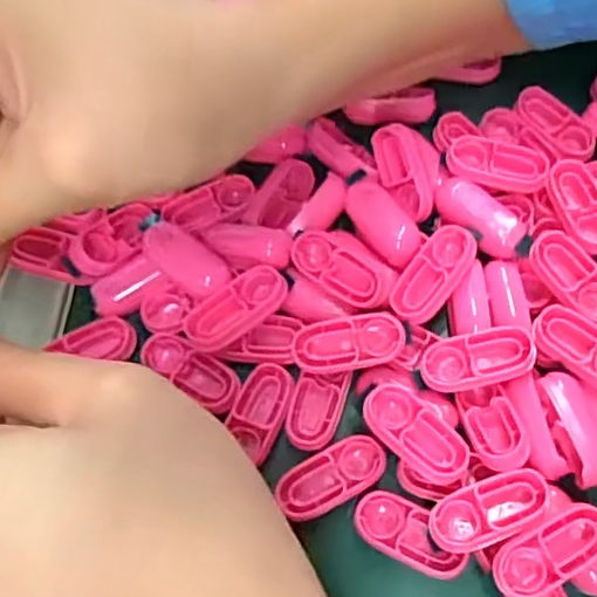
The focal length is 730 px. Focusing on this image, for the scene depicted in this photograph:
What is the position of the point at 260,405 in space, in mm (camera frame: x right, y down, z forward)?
(-11, 33, 230)

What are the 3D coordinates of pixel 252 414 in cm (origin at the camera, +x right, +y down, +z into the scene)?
(-1.3, 3.6, 22.9)

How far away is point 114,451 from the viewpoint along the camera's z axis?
0.497 ft

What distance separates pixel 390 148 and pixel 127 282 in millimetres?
98

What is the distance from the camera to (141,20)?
17.5 cm

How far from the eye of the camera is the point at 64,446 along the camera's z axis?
0.150 meters

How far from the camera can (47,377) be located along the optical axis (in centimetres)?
17.6

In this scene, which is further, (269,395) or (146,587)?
(269,395)

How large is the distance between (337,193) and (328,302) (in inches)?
1.54

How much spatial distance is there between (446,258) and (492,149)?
4.6 cm

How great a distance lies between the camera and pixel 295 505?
218mm

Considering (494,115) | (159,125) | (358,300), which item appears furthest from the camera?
(494,115)

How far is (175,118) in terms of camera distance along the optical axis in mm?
177

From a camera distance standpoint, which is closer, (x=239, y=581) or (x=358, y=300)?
(x=239, y=581)

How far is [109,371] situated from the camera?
0.170 meters

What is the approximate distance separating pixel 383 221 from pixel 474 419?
70mm

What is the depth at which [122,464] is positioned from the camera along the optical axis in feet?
0.493

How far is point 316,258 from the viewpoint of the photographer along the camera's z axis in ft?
0.786

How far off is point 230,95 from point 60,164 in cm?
4.4

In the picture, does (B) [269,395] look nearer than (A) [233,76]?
No

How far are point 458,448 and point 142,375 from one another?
92mm

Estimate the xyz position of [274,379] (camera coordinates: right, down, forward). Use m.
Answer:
(-0.007, 0.025, 0.233)

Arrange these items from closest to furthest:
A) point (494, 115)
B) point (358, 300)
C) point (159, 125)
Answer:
point (159, 125), point (358, 300), point (494, 115)
